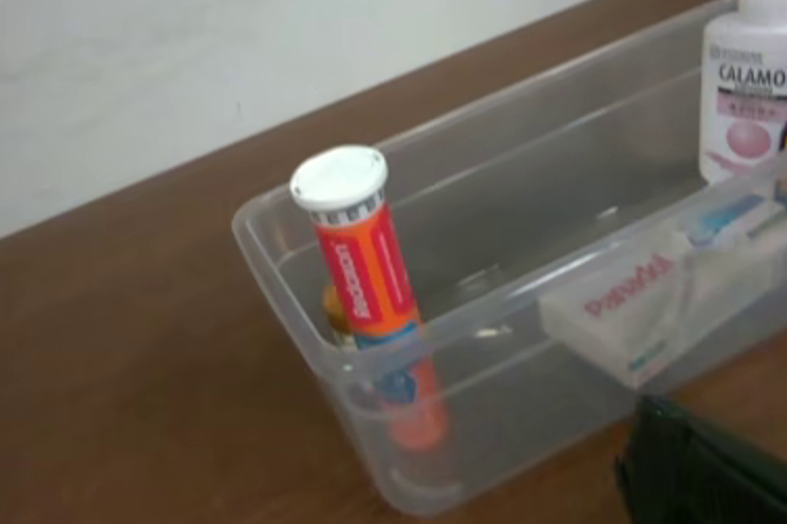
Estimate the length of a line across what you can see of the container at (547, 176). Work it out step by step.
Physical size ≈ 15.7 cm
Edges: (568, 63), (722, 362)
Apparent size = sqrt((722 - 568)^2 + (362 - 63)^2) = 336 px
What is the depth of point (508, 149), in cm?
34.9
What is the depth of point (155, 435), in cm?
34.6
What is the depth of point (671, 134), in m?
0.381
